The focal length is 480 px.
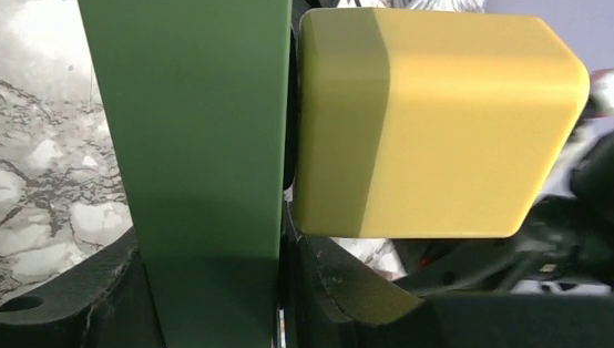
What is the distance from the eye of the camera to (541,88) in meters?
0.08

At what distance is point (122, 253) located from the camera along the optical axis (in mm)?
96

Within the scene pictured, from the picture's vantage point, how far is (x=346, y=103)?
0.07 metres

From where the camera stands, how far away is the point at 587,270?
0.31 metres

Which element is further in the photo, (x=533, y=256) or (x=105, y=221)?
(x=533, y=256)

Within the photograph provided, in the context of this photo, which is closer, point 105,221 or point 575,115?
point 575,115

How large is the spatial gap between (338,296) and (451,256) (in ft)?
0.64

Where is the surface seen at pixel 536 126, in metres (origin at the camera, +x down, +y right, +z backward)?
(-0.008, 0.036, -0.079)

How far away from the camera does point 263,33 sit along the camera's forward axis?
0.06 meters

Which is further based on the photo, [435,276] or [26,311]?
[435,276]

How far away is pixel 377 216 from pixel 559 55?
0.04m

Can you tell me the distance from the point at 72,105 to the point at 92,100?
0.01 metres

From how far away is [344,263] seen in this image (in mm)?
98

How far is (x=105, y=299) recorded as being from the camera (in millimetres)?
72

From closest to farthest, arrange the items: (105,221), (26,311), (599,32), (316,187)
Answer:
(26,311)
(316,187)
(105,221)
(599,32)

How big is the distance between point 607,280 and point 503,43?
301 mm

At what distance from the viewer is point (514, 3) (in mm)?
859

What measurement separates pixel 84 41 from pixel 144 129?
0.18 m

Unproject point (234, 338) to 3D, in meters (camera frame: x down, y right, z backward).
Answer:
(0.040, -0.018, -0.116)

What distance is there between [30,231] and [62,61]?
0.08 metres

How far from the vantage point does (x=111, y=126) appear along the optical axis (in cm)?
7.0

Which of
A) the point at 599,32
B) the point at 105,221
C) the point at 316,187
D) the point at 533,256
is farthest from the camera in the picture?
the point at 599,32

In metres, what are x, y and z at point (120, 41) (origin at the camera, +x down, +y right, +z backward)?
(-0.017, -0.025, -0.060)
